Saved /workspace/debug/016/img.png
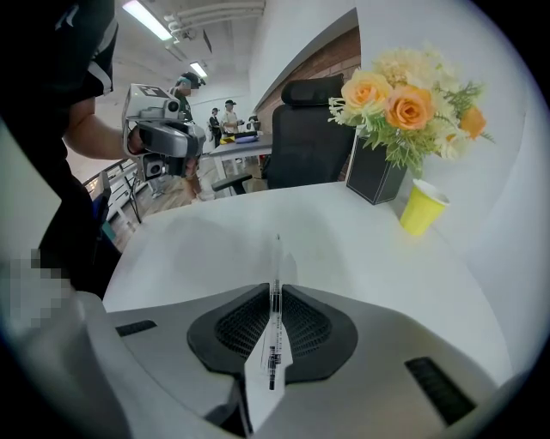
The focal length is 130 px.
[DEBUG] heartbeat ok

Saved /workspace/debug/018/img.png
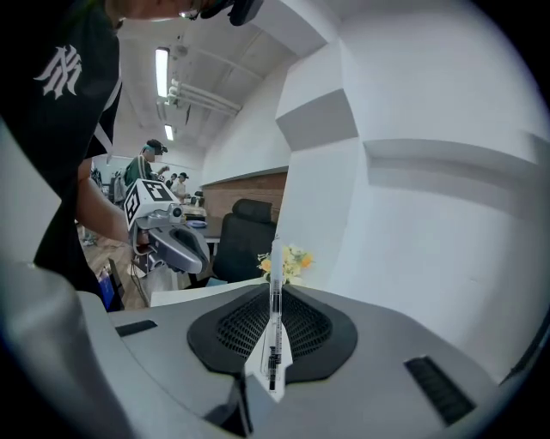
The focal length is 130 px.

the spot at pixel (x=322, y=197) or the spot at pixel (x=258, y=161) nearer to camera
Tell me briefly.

That would be the spot at pixel (x=322, y=197).

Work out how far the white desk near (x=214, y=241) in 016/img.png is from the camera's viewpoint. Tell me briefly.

Maybe 163 mm.

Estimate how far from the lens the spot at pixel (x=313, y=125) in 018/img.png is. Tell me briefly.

405 mm, roughly.

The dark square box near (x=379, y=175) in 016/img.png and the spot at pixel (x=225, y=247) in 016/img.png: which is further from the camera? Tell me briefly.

I think the dark square box near (x=379, y=175) in 016/img.png.

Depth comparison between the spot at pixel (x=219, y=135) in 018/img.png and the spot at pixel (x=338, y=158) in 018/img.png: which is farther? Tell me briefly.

Farther: the spot at pixel (x=219, y=135) in 018/img.png

